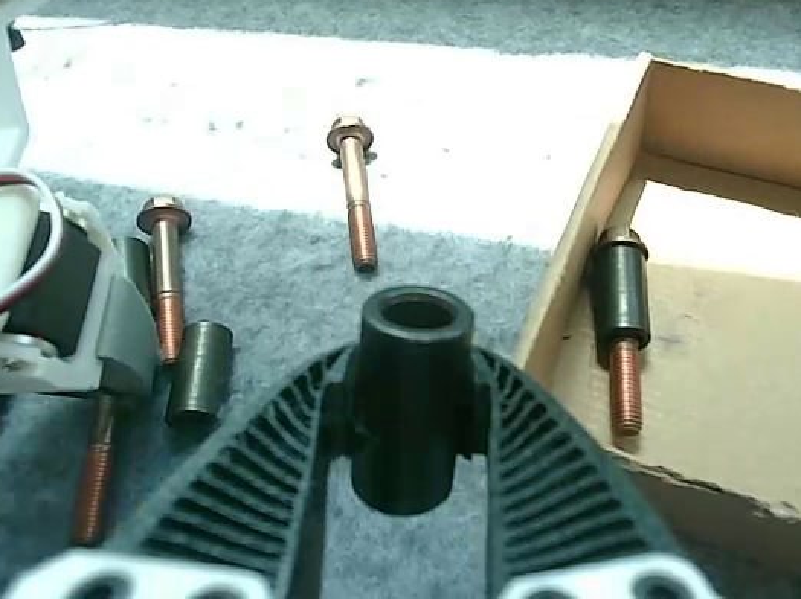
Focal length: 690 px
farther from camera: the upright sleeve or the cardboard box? From the camera's viewpoint, the farther of the upright sleeve and the cardboard box is the cardboard box.
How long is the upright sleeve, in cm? At full length, the upright sleeve measures close to 3.8 cm.
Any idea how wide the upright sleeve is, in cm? From the image, the width of the upright sleeve is estimated at 2.0 cm.
